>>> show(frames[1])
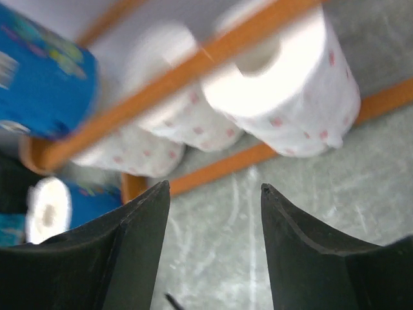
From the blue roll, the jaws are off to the right as seen in the photo.
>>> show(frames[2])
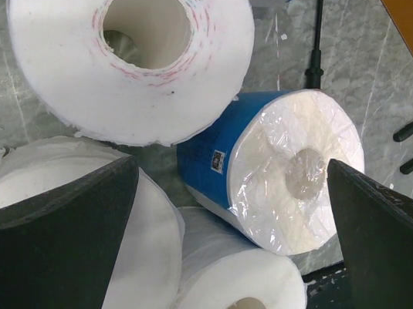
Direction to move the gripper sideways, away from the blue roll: left.
